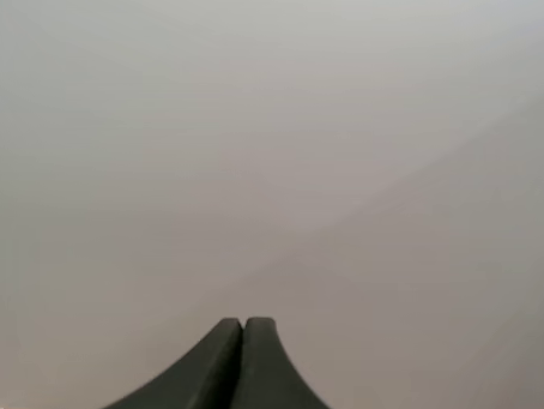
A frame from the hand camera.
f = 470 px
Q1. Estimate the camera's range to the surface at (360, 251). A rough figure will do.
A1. 57 cm.

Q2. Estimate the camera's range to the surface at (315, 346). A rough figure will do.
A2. 61 cm.

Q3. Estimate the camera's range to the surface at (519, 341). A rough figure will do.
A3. 57 cm.

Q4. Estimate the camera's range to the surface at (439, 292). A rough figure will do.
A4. 57 cm.

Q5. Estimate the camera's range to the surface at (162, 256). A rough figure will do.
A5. 61 cm.

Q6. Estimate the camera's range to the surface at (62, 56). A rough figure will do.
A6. 57 cm.

